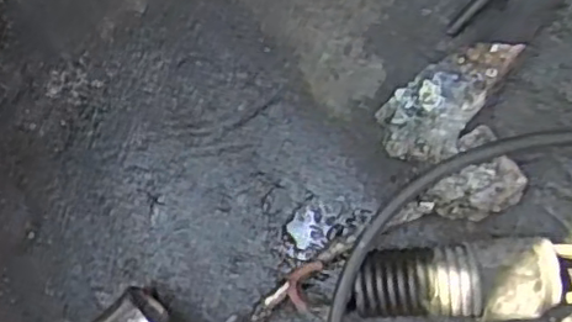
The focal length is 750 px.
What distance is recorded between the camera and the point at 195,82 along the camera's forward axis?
32.9cm

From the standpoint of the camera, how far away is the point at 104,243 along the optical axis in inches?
12.69

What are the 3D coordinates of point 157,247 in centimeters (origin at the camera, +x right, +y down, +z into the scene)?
(-5.6, 3.8, 32.1)

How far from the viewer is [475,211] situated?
299 mm

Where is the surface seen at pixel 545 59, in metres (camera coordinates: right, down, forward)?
(0.106, -0.041, 0.320)

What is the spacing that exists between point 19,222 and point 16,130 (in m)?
0.042

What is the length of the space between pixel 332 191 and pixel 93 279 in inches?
4.37

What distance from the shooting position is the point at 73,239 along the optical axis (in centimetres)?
32.4

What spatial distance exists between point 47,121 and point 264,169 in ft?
0.327

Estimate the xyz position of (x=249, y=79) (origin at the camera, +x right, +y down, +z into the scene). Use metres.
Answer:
(-0.016, -0.035, 0.327)

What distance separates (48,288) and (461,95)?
19.2cm

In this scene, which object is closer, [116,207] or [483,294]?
[483,294]

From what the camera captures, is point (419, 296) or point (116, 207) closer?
point (419, 296)

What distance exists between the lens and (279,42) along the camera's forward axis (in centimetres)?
32.9

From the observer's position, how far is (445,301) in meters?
0.285

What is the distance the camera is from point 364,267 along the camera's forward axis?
29.0 centimetres

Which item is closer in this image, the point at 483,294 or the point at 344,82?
the point at 483,294

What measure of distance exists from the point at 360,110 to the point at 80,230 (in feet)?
0.434

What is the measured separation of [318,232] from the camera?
317mm

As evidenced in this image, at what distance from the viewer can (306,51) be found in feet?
1.074
